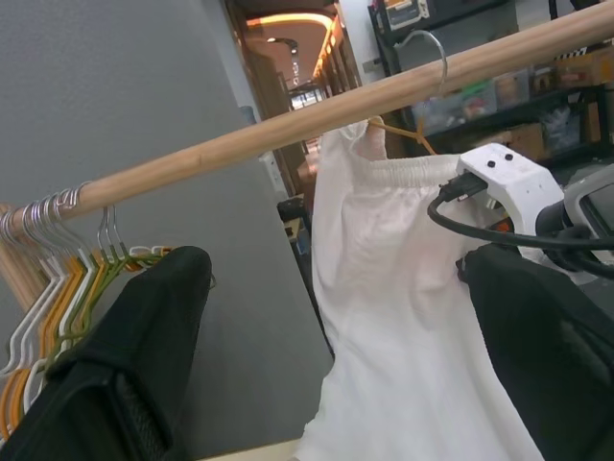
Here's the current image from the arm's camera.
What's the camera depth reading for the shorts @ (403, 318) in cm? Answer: about 37.9 cm
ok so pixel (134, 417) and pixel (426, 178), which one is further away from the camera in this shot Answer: pixel (426, 178)
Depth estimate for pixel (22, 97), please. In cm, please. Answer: about 46.6 cm
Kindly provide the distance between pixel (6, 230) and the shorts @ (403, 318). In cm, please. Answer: about 39.3 cm
